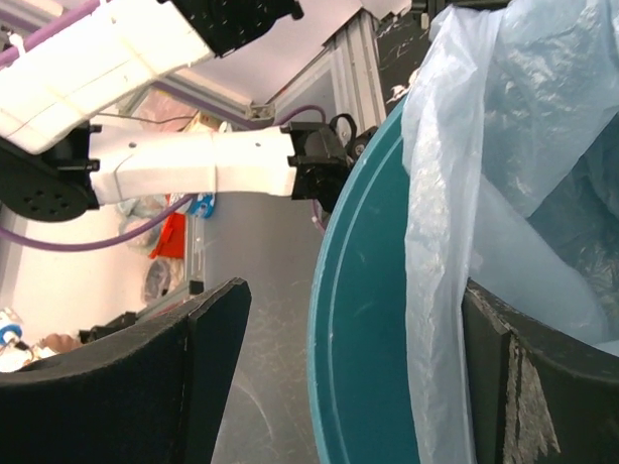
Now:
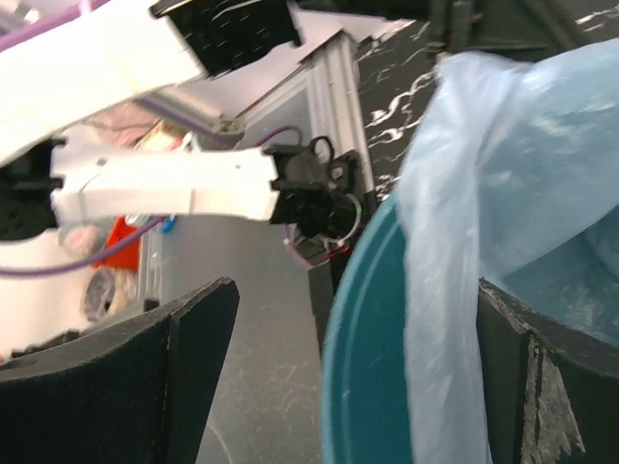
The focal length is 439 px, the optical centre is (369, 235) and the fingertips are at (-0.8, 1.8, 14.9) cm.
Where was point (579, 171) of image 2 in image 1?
[557, 100]
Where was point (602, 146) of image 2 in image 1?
[571, 70]
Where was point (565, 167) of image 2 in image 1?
[543, 98]
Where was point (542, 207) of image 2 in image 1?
[531, 143]
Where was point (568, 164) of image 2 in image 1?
[545, 94]
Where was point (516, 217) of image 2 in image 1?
[509, 158]
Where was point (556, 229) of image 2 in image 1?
[549, 164]
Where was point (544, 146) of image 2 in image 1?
[518, 78]
